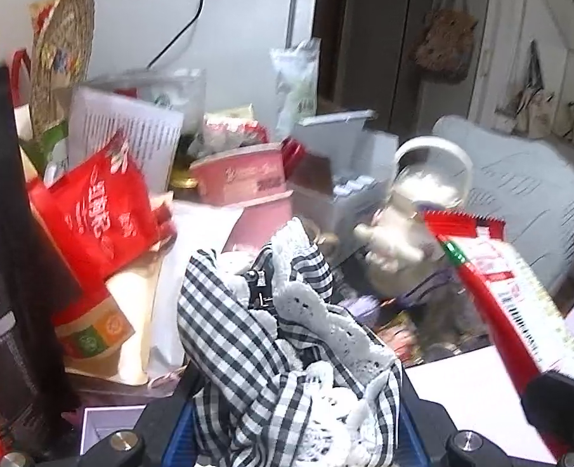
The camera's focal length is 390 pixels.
The depth of pixel x=507, y=268 is 5.0 in.
In camera coordinates, pixel x=429, y=123 has a depth of 87.6 in.
The packet at x=509, y=299 appears at a camera distance of 4.5 in.
From the lens, pixel x=77, y=329 is about 8.5 in away.
